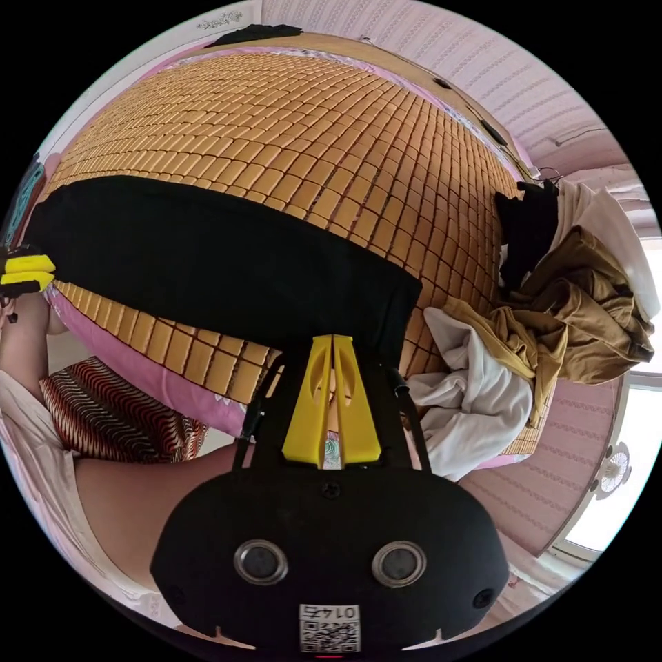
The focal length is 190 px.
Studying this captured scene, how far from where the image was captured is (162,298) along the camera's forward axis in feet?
0.54

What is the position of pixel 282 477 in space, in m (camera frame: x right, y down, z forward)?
(-0.014, 0.040, 0.047)

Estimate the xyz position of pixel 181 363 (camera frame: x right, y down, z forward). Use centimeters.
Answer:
(-16.8, 2.7, 18.0)

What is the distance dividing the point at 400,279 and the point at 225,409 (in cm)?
26.6

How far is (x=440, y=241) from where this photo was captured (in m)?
0.26

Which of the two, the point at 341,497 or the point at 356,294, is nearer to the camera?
the point at 341,497

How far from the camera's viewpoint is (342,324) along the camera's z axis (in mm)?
218

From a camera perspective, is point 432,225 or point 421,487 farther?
point 432,225

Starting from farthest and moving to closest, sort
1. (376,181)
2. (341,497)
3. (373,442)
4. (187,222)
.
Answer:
(376,181)
(187,222)
(373,442)
(341,497)

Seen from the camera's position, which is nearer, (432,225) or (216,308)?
(216,308)

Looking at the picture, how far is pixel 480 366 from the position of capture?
0.19 meters

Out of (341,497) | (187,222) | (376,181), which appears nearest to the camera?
(341,497)

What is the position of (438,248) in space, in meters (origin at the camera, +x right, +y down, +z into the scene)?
(0.164, -0.138, 0.256)

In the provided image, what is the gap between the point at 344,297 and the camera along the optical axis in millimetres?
216

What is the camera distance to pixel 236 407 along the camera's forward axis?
0.654 feet

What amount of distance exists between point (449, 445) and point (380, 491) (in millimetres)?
223

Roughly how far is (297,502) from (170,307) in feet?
0.74

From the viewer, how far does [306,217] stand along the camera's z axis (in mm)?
208

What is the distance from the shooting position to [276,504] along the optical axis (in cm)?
4.0

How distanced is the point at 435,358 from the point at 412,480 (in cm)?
24.8

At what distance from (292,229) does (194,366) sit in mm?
187

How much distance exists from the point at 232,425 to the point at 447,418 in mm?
279

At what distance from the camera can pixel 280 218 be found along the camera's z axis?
19.2 centimetres
